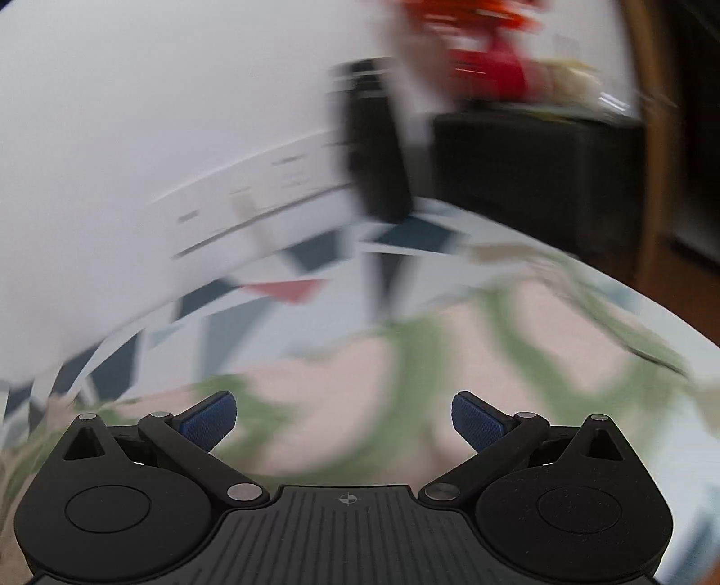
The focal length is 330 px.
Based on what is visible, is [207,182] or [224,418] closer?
[224,418]

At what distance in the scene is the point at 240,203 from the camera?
45.9cm

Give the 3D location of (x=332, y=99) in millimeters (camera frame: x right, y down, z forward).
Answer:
(-20, -321, 434)

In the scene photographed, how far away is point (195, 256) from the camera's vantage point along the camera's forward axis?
469 millimetres

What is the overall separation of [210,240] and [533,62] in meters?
0.570

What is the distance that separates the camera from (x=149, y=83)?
12.87 inches

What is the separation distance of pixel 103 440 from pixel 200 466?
29mm

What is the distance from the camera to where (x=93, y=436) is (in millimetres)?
69

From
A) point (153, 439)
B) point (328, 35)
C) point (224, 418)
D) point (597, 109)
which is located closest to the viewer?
point (153, 439)

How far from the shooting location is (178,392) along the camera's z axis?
0.292 metres

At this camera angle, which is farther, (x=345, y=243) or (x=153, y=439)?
(x=345, y=243)

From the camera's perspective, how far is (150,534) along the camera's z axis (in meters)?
0.041

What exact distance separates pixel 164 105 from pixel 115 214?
0.170 m

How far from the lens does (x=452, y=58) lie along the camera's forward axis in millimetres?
394

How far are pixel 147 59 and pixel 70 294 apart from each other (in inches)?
14.71

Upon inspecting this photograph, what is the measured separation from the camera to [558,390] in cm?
19.2

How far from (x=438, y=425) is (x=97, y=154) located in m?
0.522

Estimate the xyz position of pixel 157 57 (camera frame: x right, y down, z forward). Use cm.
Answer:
(-26.0, -35.7, 31.2)

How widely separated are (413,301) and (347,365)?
0.093m

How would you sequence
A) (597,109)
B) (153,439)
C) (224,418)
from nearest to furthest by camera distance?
(153,439), (224,418), (597,109)

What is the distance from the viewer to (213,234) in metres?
0.465

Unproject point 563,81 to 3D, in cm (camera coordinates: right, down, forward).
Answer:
(31.1, -33.5, 32.2)
